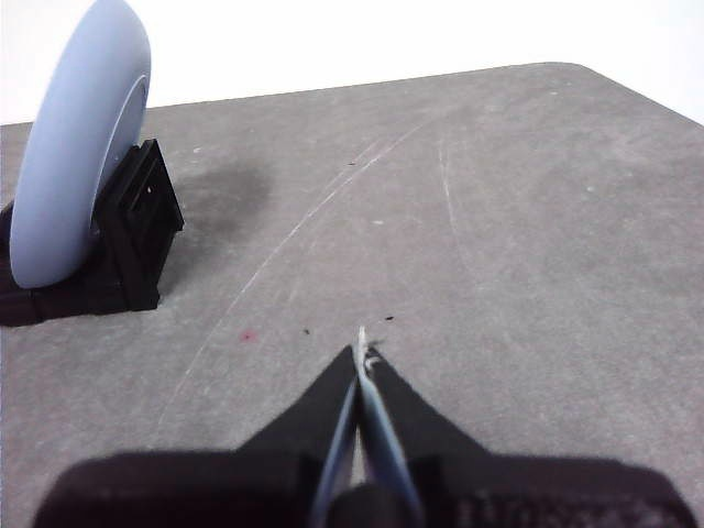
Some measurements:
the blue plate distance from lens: 25.4 cm
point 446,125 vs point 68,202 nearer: Point 68,202
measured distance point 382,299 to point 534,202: 17.5 cm
